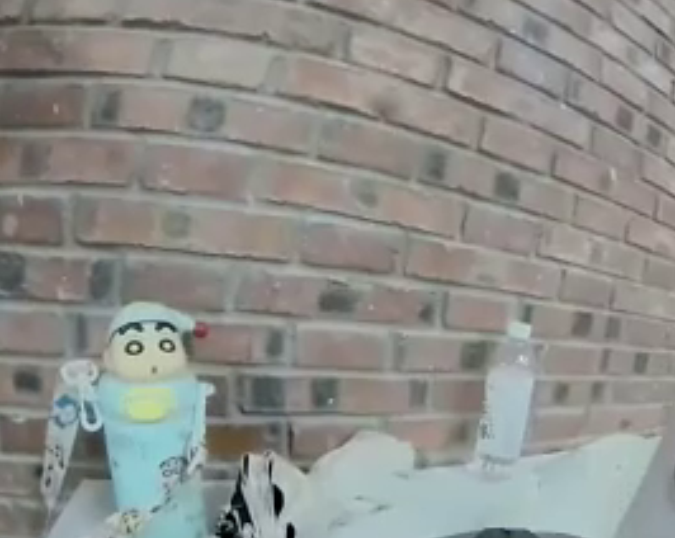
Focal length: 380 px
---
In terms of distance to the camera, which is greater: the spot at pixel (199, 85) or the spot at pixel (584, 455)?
The spot at pixel (199, 85).
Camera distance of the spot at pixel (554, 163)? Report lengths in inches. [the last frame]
18.9 inches.
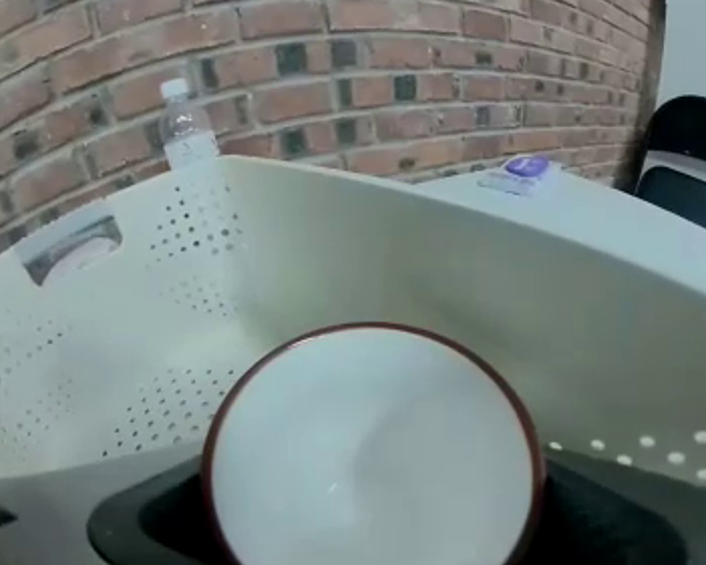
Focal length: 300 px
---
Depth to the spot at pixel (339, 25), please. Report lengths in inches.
14.3 inches.
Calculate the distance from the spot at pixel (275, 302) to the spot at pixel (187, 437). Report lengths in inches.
4.4 inches.
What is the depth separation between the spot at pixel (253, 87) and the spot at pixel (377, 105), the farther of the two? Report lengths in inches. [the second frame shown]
2.9 inches.
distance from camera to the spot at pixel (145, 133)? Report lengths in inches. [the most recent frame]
13.5 inches.
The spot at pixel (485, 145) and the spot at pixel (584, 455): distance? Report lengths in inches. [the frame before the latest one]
15.3 inches.
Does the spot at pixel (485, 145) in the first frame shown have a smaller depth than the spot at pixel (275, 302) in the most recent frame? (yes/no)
No.
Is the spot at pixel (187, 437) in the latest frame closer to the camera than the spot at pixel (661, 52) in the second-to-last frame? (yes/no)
Yes.
